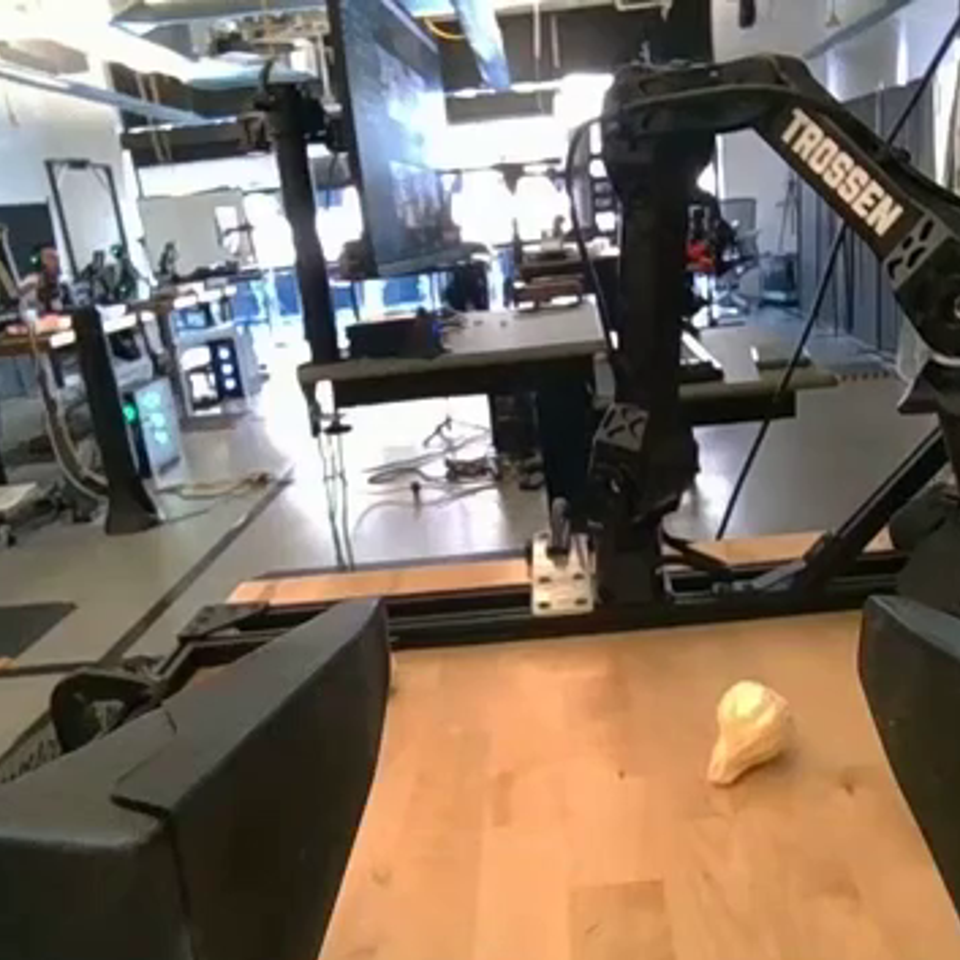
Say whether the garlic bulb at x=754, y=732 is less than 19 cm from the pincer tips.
No
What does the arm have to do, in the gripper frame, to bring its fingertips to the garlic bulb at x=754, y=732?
Right 10.9 cm, then down 24.8 cm, then forward 34.0 cm
